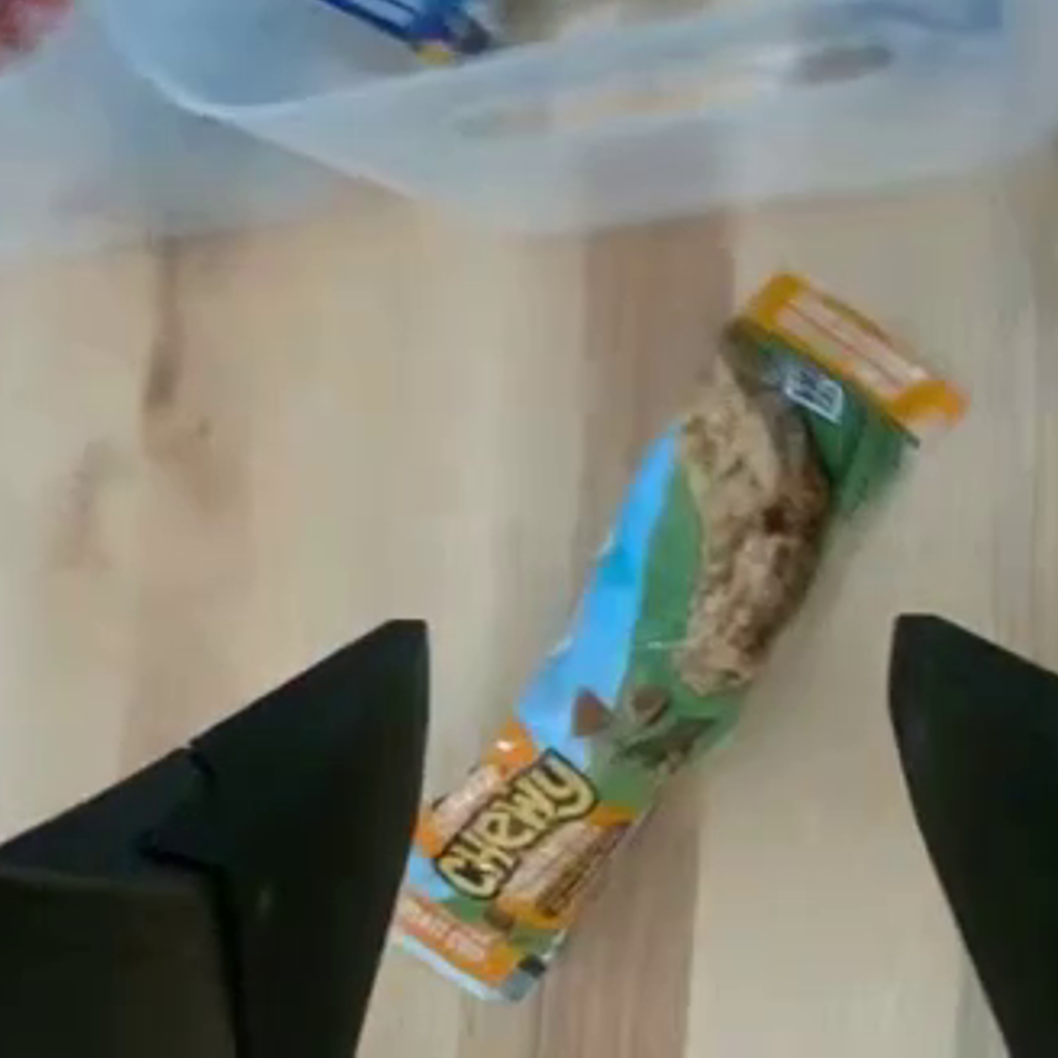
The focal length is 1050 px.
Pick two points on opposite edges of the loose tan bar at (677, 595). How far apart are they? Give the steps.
True size ≈ 13.9 cm
Opposite edges: (415, 953), (877, 324)
Size in the image = √((877 - 415)² + (953 - 324)²) = 780 px
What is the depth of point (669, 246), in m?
0.202
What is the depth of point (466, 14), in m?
0.189
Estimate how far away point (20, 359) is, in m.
0.255
